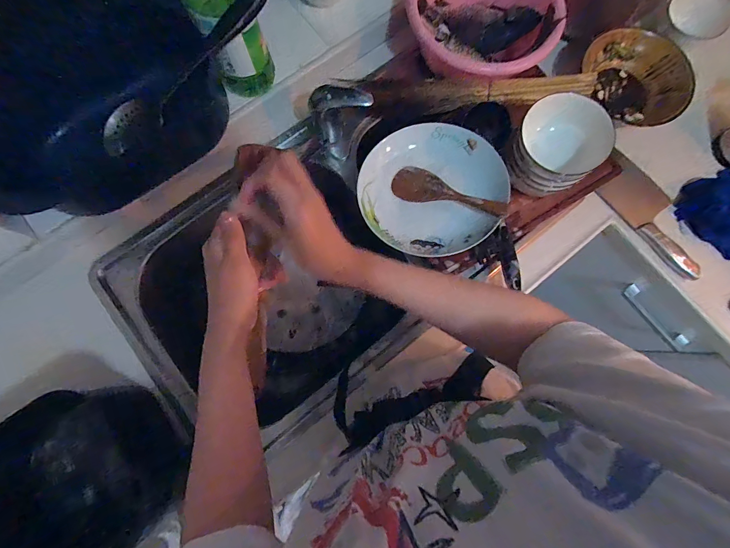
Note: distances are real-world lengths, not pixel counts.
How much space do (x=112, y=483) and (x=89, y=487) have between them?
0.028m

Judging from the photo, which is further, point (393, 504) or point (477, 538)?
point (393, 504)

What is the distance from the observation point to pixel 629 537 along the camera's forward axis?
0.158 metres

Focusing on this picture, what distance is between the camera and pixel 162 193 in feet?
2.018

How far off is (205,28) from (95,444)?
0.634 meters

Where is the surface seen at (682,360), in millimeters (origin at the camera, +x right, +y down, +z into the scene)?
(617, 168, 674)

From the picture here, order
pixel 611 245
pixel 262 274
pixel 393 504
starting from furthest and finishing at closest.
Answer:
pixel 611 245
pixel 262 274
pixel 393 504

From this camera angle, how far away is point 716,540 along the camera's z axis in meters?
0.148

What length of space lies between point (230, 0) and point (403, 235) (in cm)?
39.9

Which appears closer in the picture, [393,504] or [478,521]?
[478,521]

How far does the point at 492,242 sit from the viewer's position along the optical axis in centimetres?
58.1

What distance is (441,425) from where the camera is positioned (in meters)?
0.304

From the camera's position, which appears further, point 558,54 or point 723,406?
point 558,54

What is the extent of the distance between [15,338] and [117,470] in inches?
14.95

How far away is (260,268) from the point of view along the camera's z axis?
37.8cm

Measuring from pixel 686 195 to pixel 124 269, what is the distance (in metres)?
1.024

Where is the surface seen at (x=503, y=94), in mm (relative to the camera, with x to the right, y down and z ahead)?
(236, -305, 589)

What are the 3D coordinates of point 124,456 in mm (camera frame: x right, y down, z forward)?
(-378, 286, 544)

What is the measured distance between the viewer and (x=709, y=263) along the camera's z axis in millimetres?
608

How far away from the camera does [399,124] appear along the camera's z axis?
2.155 ft

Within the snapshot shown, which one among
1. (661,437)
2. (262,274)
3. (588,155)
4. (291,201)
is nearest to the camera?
(661,437)

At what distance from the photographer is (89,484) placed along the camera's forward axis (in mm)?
513

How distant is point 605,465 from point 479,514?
7.6cm
